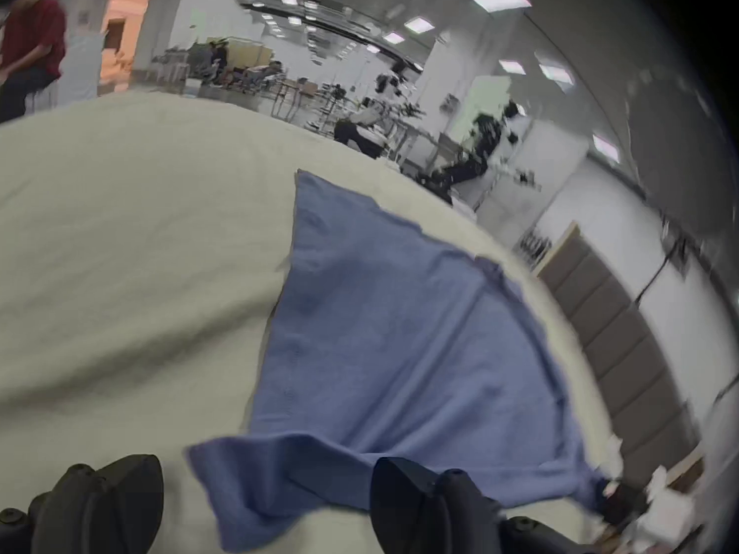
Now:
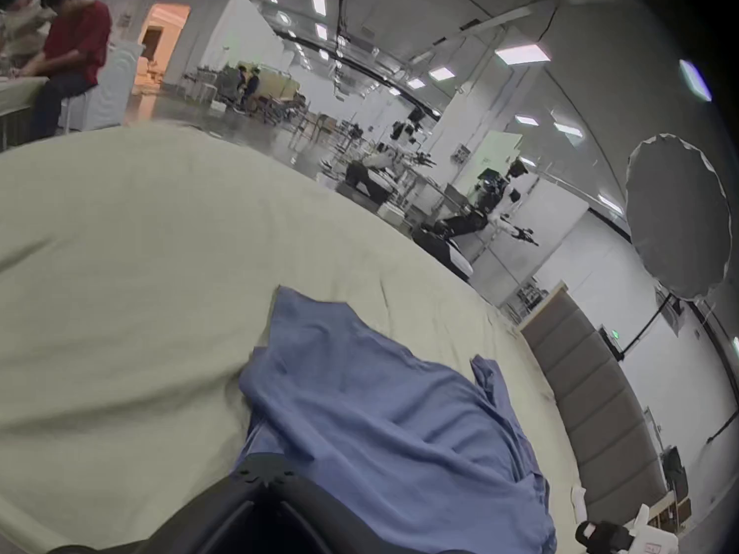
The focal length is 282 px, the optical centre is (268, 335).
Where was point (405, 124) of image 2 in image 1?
[389, 76]
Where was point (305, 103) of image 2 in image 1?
[282, 69]
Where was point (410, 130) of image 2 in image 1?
[395, 82]
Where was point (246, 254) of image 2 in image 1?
[234, 184]
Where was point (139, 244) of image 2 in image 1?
[95, 185]
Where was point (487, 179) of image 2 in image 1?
[481, 124]
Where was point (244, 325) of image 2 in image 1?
[239, 257]
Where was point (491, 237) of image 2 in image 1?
[491, 184]
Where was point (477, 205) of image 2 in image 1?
[475, 150]
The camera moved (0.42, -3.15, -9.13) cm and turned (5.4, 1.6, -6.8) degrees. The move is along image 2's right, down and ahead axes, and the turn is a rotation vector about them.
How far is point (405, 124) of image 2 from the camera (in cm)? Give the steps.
Same point in image 1: (389, 76)
Lens distortion: too large to triangulate
Estimated depth: about 277.2 cm
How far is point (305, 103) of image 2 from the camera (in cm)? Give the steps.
Same point in image 1: (282, 69)
Lens distortion: too large to triangulate
Estimated depth: about 531.6 cm
